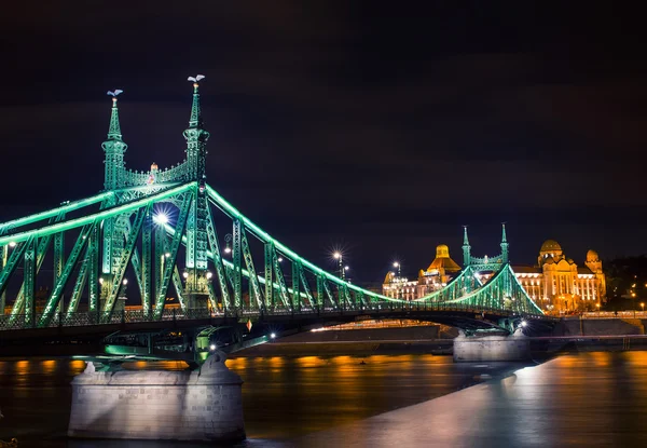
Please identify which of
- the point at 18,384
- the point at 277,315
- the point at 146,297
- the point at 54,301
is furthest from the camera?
the point at 18,384

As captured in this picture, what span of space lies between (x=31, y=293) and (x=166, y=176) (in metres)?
16.2

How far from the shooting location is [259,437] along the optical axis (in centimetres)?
3797

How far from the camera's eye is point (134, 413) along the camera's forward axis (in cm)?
3719

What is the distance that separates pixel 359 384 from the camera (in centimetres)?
6975

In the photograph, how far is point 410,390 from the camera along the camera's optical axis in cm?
6341

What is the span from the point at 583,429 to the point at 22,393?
140 feet

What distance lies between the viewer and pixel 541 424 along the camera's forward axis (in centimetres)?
4259

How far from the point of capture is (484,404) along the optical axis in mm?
52375

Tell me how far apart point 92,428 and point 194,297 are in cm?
1023

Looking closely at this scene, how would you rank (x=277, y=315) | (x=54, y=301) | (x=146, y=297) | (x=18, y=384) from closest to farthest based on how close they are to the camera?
(x=54, y=301) < (x=146, y=297) < (x=277, y=315) < (x=18, y=384)

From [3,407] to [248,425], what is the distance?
65.0 ft

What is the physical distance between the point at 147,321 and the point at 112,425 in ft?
15.3

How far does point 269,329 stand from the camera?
2078 inches

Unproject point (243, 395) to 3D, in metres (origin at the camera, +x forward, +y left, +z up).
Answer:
(60.97, 5.59, -11.92)

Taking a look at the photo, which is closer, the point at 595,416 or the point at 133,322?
the point at 133,322

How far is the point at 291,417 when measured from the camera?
46.4m

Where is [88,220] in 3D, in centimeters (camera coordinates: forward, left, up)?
(3831, 1025, 14)

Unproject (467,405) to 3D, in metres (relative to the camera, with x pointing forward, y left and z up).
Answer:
(51.91, -8.52, -10.73)

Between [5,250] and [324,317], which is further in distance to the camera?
[324,317]

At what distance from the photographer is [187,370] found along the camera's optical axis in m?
39.0

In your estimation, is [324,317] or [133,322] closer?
[133,322]

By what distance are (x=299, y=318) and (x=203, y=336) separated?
10.5m
